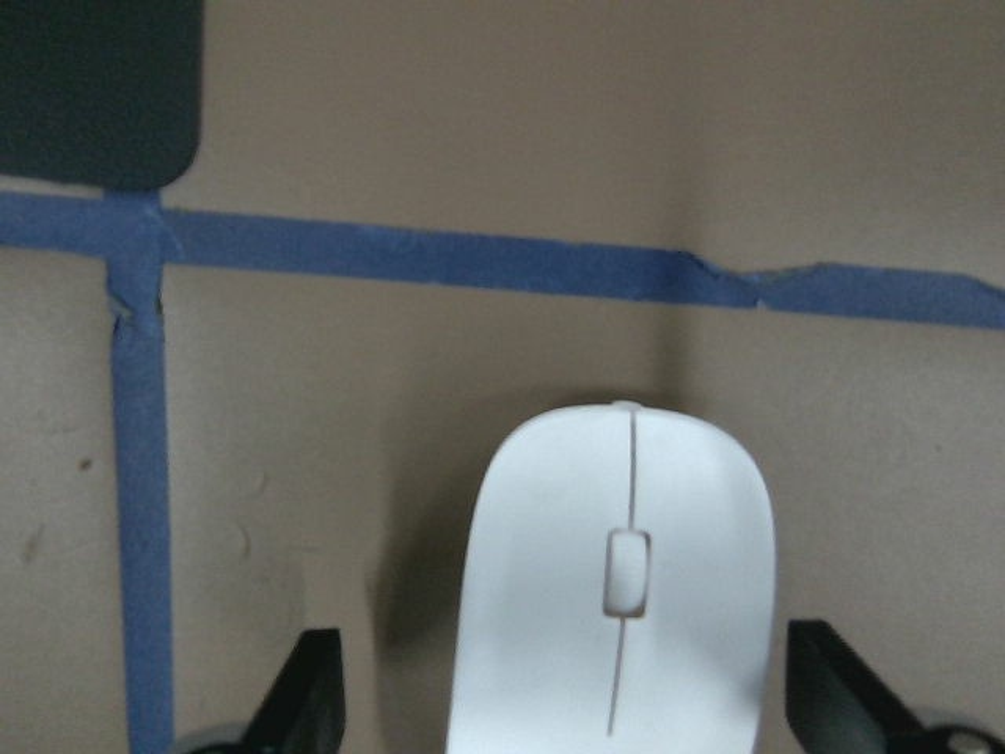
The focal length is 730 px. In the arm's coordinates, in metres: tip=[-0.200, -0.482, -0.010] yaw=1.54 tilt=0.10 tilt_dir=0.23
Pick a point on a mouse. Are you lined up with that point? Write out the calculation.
Mouse: pixel (616, 613)
Where the gripper would land: (561, 645)
Offset right in the picture ~ 0.006 m
Offset up in the picture ~ 0.024 m
Picture right, in the arm's axes = (cos(yaw), sin(yaw)) = (cos(1.54), sin(1.54)) = (0.031, 1.000)
Picture up, in the arm's axes = (-sin(yaw), cos(yaw)) = (-1.000, 0.031)
Move = offset right * picture right + offset up * picture up = 0.006 * (0.031, 1.000) + 0.024 * (-1.000, 0.031) = (-0.024, 0.007) m
New position = tip + move = (-0.200, -0.482) + (-0.024, 0.007) = (-0.224, -0.475) m
Distance to move = sqrt((-0.024)**2 + 0.007**2) = 0.025 m
Lined up (within 0.02 m)? 0.025 >= 0.02, so no
